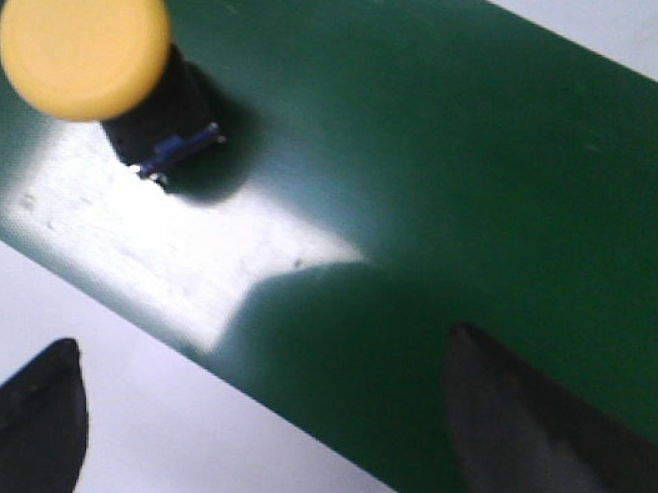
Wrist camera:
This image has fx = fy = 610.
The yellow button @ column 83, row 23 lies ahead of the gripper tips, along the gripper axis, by 4 centimetres.
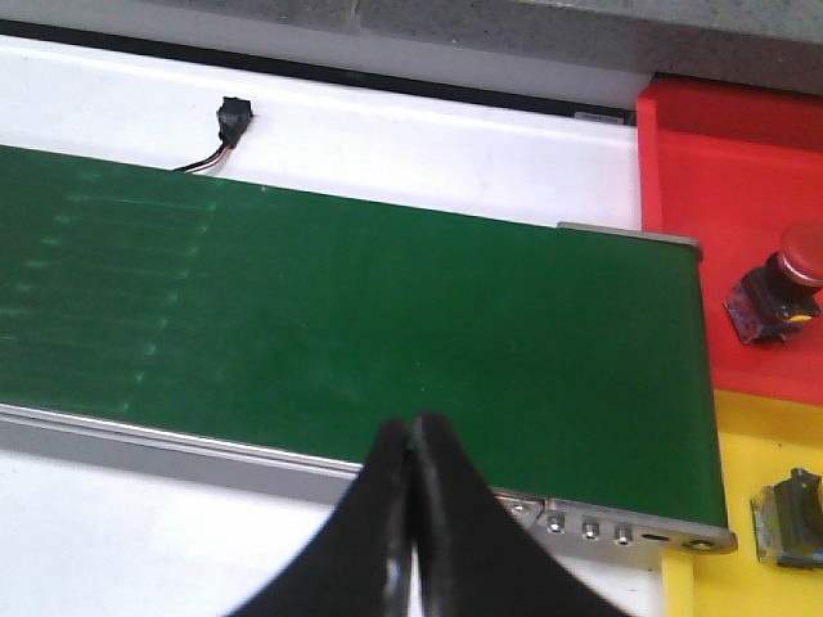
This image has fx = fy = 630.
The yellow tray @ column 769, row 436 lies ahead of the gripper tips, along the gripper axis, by 21 centimetres.
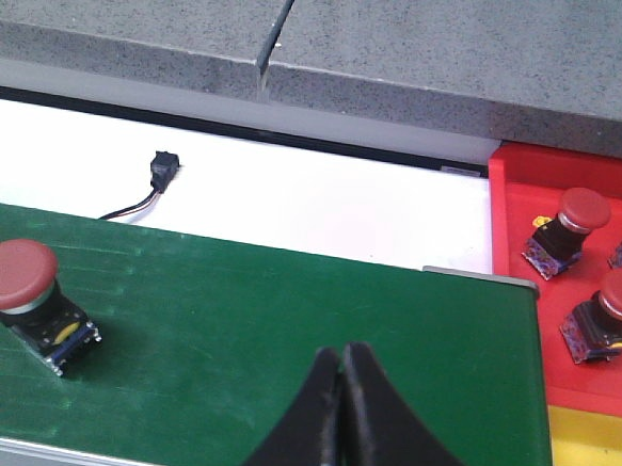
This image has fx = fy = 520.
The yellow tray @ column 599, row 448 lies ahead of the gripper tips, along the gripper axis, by 19 centimetres.
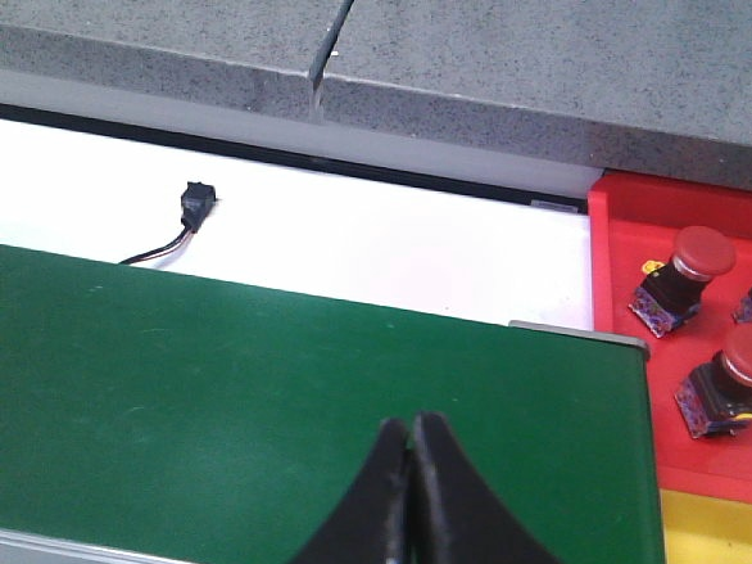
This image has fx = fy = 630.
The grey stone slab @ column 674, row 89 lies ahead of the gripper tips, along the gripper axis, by 39 centimetres.
